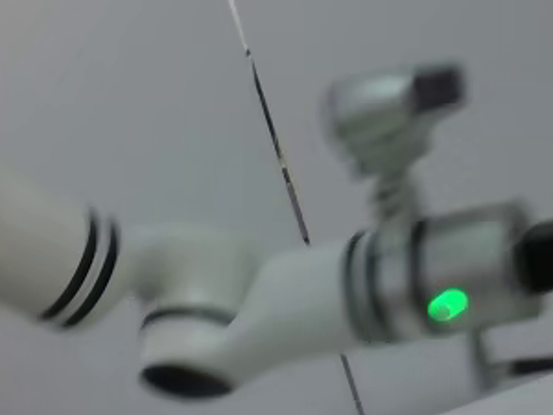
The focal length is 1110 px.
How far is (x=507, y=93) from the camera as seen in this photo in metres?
0.88

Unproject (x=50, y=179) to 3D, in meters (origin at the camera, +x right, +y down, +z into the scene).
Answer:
(-0.170, -0.021, 0.864)

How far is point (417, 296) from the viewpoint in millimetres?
535

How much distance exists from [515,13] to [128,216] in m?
0.34

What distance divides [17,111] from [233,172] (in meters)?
0.17

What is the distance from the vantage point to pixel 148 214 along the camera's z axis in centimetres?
87.2

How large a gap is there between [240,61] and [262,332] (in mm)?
345

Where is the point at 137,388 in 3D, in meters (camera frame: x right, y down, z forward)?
(-0.107, 0.140, 0.881)

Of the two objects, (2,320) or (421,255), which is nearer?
(421,255)

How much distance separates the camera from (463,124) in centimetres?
88.0

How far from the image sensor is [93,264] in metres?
0.56

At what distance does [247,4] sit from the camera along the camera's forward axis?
0.86 metres

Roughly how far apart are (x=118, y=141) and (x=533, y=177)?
0.33 metres

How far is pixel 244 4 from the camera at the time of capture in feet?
2.83

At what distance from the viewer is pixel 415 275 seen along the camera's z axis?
534mm

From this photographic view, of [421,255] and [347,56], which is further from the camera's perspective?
[347,56]

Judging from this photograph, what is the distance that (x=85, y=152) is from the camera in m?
0.86

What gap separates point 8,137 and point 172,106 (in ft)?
0.40

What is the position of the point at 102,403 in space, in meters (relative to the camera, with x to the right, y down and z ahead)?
(-0.133, 0.151, 0.880)

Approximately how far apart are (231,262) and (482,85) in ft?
1.21
